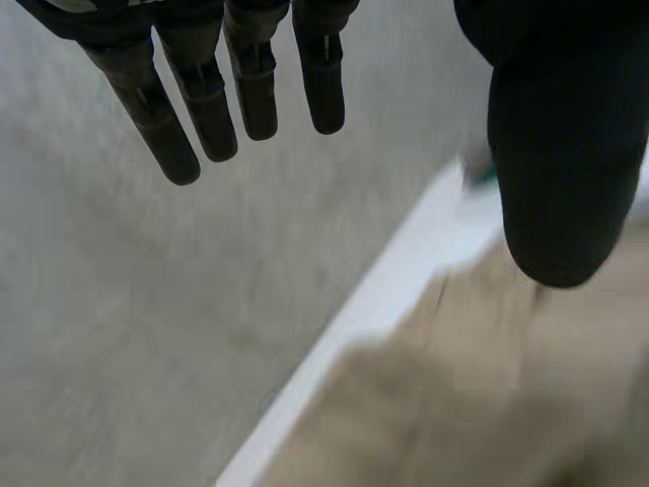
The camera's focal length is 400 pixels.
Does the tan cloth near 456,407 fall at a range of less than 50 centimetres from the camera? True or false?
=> true
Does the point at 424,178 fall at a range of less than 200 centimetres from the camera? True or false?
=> true
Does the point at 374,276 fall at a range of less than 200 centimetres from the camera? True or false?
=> true
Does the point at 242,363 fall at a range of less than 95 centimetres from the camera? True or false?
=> true
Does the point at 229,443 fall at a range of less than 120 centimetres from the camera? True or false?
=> true
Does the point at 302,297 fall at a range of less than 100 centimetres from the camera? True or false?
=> true
